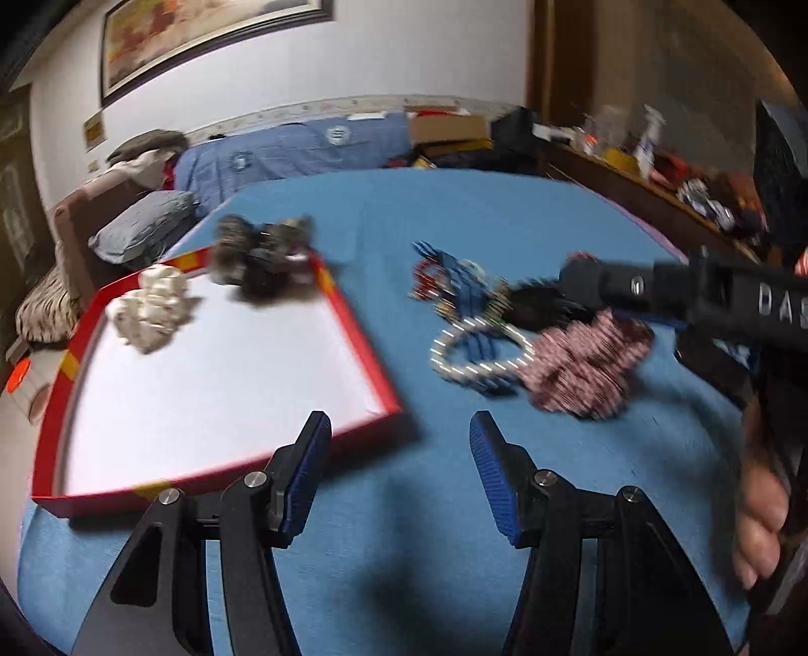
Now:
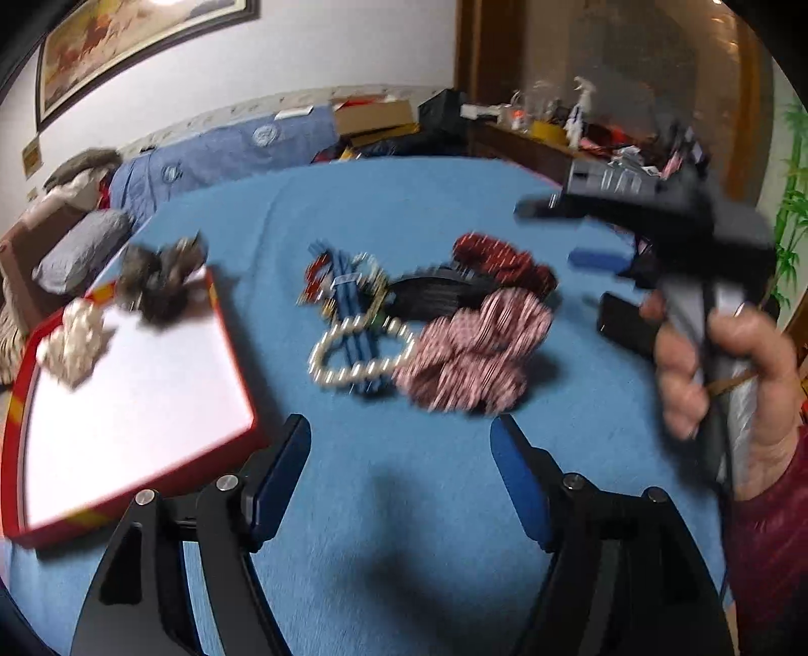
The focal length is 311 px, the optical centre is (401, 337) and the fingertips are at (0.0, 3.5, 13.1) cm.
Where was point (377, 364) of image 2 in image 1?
[499, 364]
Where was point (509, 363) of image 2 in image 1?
[617, 374]
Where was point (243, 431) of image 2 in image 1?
[373, 419]
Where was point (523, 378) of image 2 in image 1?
[626, 389]
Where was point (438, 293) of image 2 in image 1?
[548, 304]
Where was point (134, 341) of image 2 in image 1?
[225, 314]
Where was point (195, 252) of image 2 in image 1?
[302, 233]
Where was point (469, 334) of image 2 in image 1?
[583, 344]
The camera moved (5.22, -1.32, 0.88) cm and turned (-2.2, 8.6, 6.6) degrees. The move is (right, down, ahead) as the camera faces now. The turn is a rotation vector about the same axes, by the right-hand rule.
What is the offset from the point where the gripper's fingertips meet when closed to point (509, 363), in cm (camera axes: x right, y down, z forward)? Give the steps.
Match in image 1: (617, 374)
Lens distortion: too large to triangulate
Depth ≈ 17.2 cm
Right of the camera ≈ 6.3 cm
Down from the camera ≈ 1.5 cm
From the fingertips = (right, down, depth) − fingertips = (6.3, 1.5, 17.2) − (0.0, 3.5, 13.1) = (6.3, -2.0, 4.1) cm
Between the fingers? no
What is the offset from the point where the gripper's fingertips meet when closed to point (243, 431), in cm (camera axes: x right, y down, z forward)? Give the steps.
Match in image 1: (373, 419)
Lens distortion: too large to triangulate
Depth ≈ 13.9 cm
Right of the camera ≈ -8.1 cm
Down from the camera ≈ 4.8 cm
From the fingertips = (right, down, depth) − fingertips = (-8.1, 4.8, 13.9) − (0.0, 3.5, 13.1) = (-8.1, 1.3, 0.8) cm
Between the fingers? no
